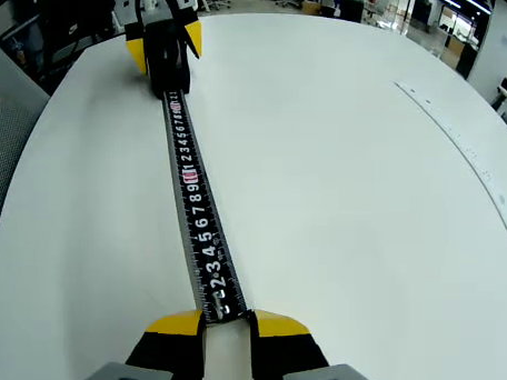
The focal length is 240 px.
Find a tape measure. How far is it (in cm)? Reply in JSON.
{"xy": [209, 262], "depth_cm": 13.4}
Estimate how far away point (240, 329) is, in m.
0.120
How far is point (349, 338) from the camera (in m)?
0.112
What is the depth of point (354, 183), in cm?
17.3
